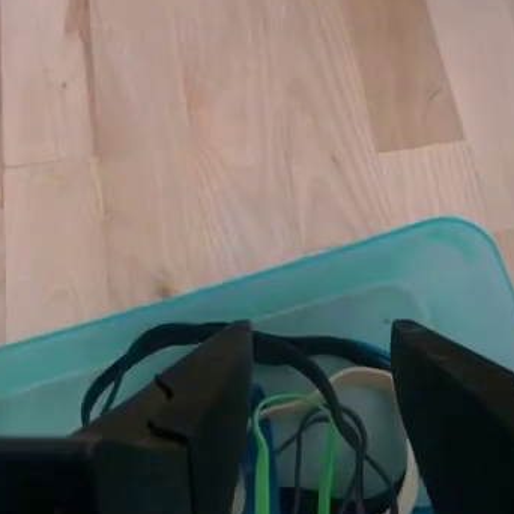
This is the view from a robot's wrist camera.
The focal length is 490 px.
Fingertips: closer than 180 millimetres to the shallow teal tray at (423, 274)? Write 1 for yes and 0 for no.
1
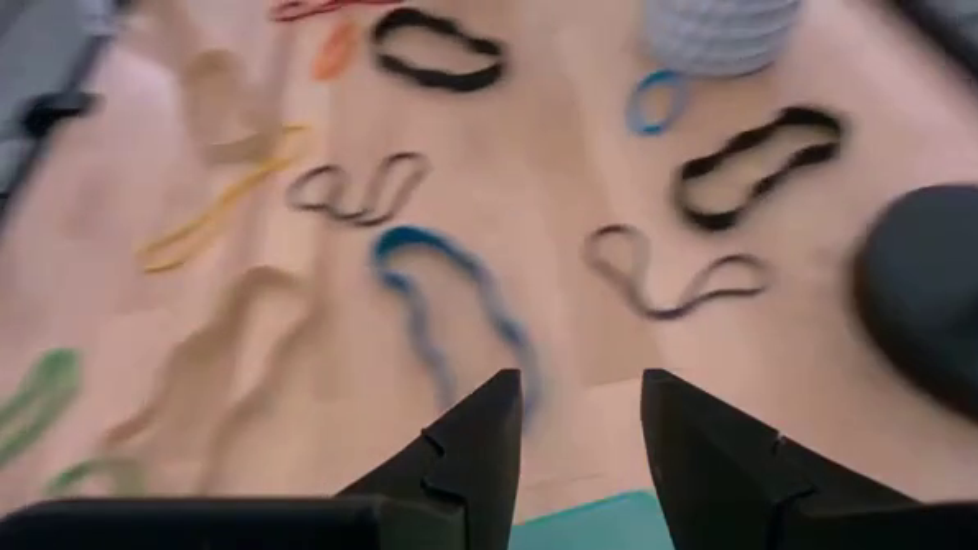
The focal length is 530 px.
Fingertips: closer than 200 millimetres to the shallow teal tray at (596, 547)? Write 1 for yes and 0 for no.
1
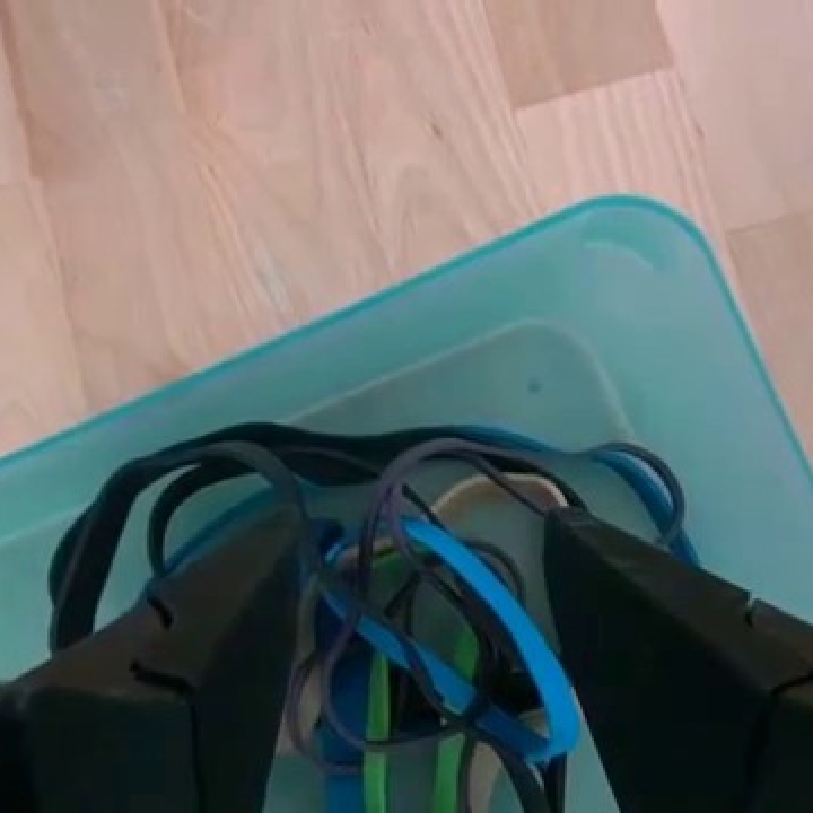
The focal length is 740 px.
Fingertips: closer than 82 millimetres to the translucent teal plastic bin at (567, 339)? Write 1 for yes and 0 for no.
0
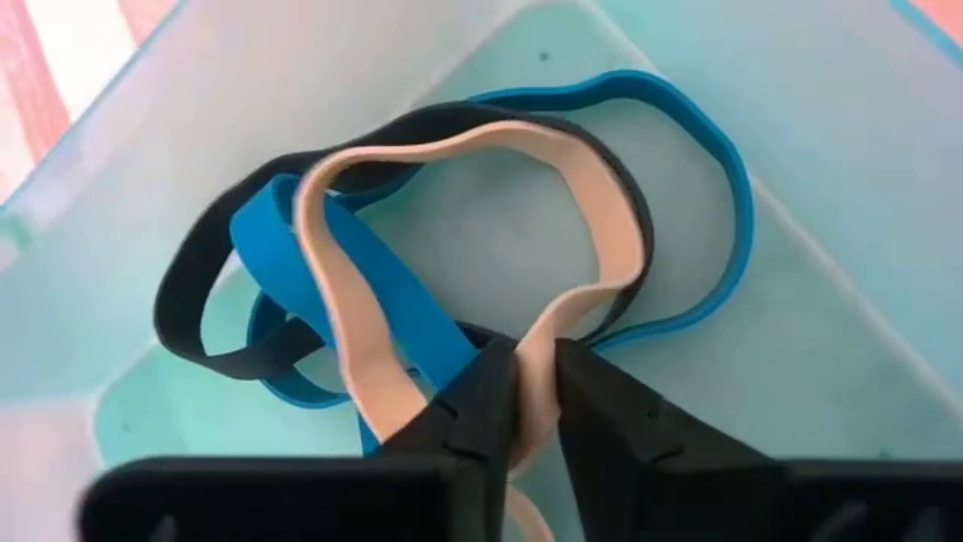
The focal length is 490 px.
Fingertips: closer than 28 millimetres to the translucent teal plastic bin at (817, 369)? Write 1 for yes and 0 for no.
0
